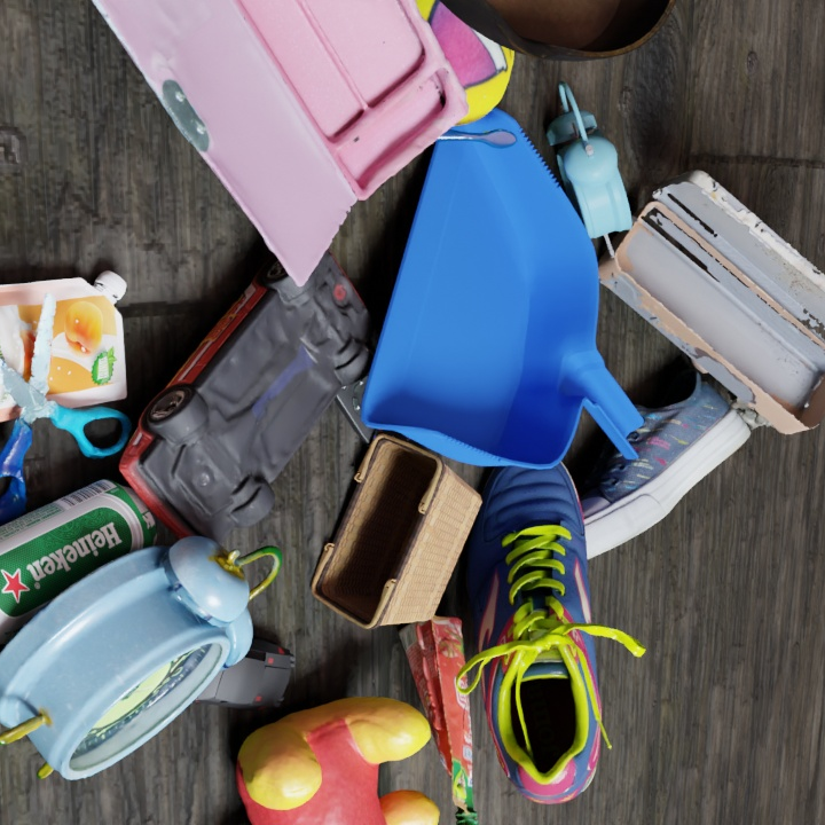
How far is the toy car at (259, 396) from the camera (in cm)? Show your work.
Opposite edges: (354, 286), (158, 519)
Real size ≈ 16.9 cm
Apparent size = √((354 - 158)² + (519 - 286)²) = 304 px
Focal length ≈ 1050 px
Distance from the camera = focal length × real size / apparent size = 1050 × 16.9 / 304 = 58.4 cm
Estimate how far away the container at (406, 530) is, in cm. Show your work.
Opposite edges: (435, 455), (362, 627)
Real size ≈ 11.9 cm
Apparent size = √((435 - 362)² + (627 - 455)²) = 187 px
Distance from the camera = focal length × real size / apparent size = 1050 × 11.9 / 187 = 66.8 cm
